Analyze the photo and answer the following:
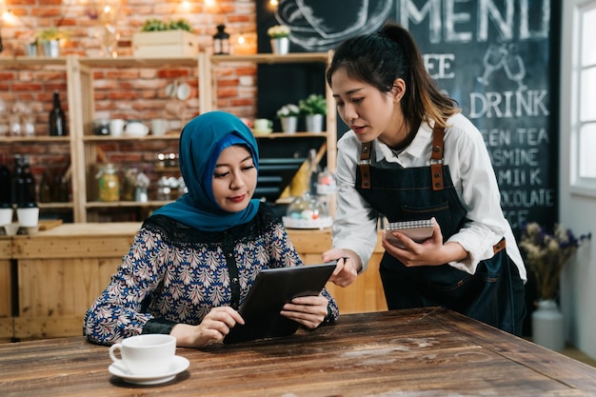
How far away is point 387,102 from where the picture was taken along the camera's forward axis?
206 centimetres

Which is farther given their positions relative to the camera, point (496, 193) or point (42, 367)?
point (496, 193)

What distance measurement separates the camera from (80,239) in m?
3.93

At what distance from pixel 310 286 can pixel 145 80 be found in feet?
12.3

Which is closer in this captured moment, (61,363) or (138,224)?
(61,363)

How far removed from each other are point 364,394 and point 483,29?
4195 mm

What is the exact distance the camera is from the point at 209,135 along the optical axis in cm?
192

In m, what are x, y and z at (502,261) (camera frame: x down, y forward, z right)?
(0.20, 2.20, 0.65)

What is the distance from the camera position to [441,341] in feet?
5.50

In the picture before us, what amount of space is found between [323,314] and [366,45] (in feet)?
2.65

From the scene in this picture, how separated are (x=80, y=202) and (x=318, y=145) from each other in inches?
68.0

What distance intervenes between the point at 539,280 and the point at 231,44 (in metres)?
2.74

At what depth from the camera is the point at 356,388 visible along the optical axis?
52.9 inches

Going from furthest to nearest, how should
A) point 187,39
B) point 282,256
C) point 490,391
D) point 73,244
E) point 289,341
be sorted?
point 187,39
point 73,244
point 282,256
point 289,341
point 490,391

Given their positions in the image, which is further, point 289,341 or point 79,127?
point 79,127

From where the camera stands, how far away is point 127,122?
4941 millimetres

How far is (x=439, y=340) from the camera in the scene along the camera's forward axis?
1.69 metres

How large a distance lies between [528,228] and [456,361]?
3514 mm

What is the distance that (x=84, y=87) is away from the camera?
496 cm

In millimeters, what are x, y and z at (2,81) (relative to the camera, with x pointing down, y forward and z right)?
(-861, 5066, -2173)

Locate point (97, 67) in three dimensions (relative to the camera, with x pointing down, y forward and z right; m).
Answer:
(-0.97, 5.07, -1.48)

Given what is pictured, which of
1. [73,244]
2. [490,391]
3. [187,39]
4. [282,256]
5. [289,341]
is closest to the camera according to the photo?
[490,391]

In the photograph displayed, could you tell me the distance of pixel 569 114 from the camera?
4797mm
